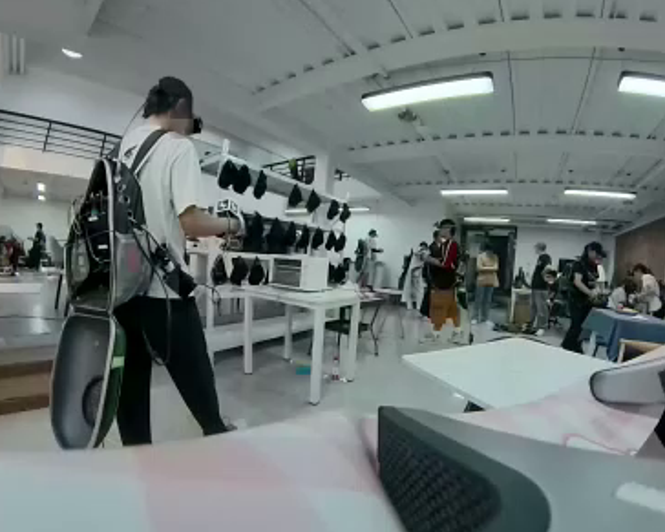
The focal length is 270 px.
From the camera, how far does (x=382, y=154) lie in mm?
4066

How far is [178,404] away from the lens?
5.283ft

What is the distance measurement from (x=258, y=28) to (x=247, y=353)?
270.1cm

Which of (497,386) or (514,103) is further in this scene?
(514,103)

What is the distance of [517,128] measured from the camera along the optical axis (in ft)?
9.04

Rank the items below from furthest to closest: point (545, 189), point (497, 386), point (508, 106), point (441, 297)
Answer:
point (545, 189) > point (441, 297) > point (508, 106) > point (497, 386)

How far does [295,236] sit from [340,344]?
130.0 cm

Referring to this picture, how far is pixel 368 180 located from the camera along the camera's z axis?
4.89 m

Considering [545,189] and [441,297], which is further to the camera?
[545,189]

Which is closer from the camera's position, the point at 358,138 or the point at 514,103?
the point at 514,103

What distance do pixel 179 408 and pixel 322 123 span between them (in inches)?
139.94

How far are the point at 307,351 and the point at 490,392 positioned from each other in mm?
2430

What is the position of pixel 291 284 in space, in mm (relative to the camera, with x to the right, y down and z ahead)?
(-319, 140, 2124)

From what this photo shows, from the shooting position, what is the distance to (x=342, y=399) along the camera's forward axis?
6.220ft

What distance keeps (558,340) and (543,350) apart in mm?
3918

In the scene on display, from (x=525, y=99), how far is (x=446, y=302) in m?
2.47

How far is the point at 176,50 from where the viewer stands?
6.801 ft

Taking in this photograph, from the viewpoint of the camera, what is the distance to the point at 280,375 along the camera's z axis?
2.21 meters

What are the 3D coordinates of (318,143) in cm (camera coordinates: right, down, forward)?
(-21.4, -177.9, 385.0)

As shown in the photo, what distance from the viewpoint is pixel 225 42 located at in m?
2.04

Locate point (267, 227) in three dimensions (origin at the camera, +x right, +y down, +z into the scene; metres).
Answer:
(-0.660, -0.392, 2.782)

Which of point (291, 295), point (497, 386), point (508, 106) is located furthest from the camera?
point (508, 106)

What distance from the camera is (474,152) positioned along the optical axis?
3.67m
